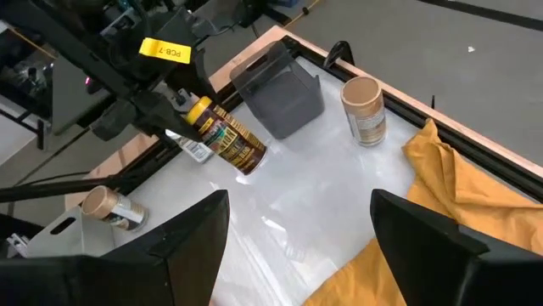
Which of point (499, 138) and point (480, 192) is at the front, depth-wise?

point (480, 192)

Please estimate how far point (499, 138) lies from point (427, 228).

150.9 centimeters

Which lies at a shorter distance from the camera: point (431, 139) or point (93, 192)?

point (431, 139)

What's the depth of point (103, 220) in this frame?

52.1 centimeters

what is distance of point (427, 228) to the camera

7.3 centimeters

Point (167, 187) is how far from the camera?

61.6 centimeters

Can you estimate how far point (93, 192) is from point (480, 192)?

63.5 centimeters

